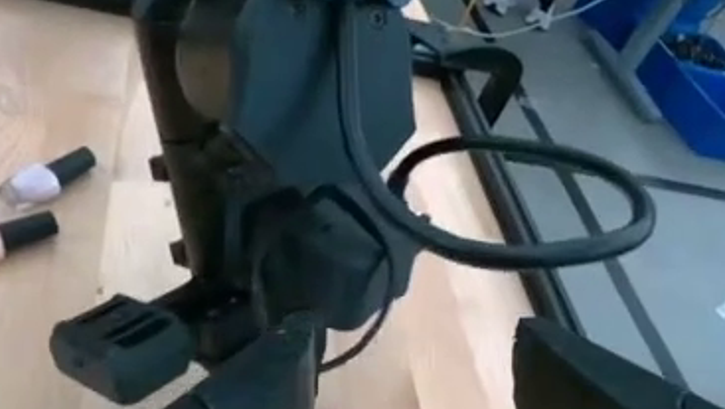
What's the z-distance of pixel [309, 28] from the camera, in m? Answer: Its depth is about 0.186 metres.
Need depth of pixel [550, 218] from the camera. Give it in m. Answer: The depth is 2.123 metres.
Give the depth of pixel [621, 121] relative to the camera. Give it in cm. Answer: 282.9 centimetres or so.
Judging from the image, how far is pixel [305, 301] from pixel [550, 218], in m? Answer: roughly 1.972 metres
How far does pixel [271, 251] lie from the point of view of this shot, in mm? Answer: That's 259 millimetres.
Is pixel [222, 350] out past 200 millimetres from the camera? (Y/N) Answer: Y.
